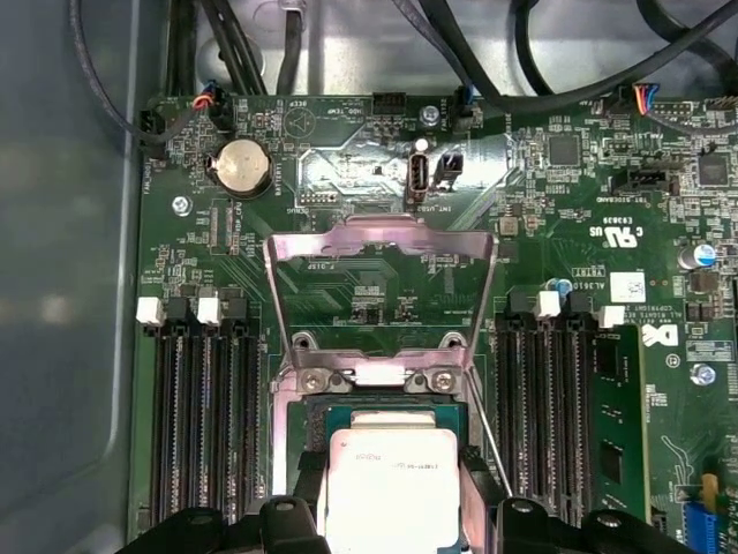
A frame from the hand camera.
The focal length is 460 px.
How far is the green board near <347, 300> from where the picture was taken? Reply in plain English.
From where the picture was taken, the green board near <347, 300> is about 17.1 cm away.
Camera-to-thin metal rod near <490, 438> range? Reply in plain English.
Measured from the camera, the thin metal rod near <490, 438> is 16.5 cm away.
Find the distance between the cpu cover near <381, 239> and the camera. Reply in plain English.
Along the camera's viewing axis, the cpu cover near <381, 239> is 17.2 cm out.
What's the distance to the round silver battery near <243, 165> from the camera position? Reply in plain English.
The round silver battery near <243, 165> is at a depth of 16.9 cm.
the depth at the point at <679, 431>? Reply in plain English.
The picture puts the point at <679, 431> at a depth of 16.7 cm.
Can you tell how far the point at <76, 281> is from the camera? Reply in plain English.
The z-distance from the camera to the point at <76, 281> is 14.0 cm.
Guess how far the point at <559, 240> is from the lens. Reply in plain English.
The depth of the point at <559, 240> is 17.3 cm.
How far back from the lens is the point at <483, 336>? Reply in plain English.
Measured from the camera, the point at <483, 336> is 16.9 cm away.
